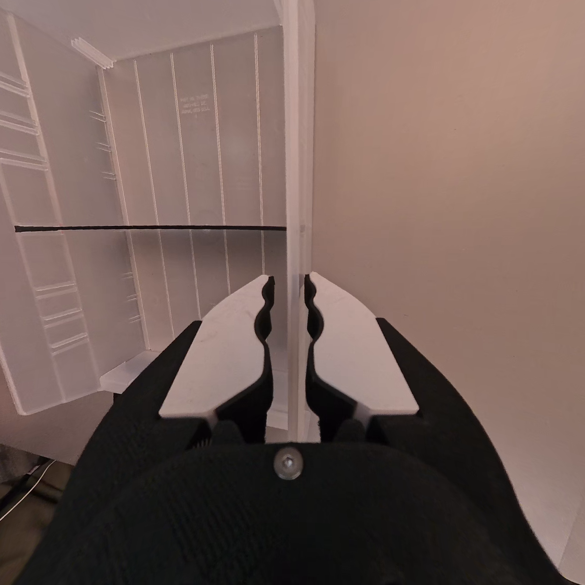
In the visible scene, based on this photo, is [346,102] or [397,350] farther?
[346,102]

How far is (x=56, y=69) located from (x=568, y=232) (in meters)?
0.364

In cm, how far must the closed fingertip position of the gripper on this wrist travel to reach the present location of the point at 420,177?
11.6

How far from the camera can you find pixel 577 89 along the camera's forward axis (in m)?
0.137

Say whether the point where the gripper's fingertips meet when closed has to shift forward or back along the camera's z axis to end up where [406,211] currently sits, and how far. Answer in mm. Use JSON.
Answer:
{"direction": "forward", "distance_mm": 29}

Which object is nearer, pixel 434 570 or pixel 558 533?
pixel 434 570

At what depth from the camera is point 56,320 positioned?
192mm

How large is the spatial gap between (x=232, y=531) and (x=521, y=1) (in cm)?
25.9

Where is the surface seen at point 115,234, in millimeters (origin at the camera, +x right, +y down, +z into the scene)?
(-165, -54, 229)

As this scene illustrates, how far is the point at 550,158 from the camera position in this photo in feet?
0.484

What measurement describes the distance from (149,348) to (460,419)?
0.953 ft

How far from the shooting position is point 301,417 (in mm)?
158

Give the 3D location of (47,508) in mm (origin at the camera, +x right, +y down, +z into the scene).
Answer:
(-374, 329, 375)

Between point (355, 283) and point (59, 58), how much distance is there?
0.273 m

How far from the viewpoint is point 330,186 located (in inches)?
7.22

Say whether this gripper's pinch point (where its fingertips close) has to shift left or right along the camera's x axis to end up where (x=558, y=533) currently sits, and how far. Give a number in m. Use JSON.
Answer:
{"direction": "right", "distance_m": 0.222}

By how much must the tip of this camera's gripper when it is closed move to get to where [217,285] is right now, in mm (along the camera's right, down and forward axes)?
(-68, 0, 83)

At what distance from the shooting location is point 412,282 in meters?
0.185

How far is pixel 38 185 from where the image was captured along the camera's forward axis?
174mm

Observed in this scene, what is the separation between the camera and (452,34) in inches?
5.71

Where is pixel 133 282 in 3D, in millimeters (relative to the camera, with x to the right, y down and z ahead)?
(-162, -10, 249)

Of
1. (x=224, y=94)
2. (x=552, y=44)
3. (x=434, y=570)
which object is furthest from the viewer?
(x=224, y=94)

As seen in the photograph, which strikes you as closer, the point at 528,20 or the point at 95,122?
the point at 528,20

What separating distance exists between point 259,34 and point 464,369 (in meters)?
0.285

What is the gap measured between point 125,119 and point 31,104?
0.059 metres

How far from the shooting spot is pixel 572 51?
0.134 meters

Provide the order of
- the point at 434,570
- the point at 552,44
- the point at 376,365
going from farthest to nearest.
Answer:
the point at 552,44 → the point at 376,365 → the point at 434,570
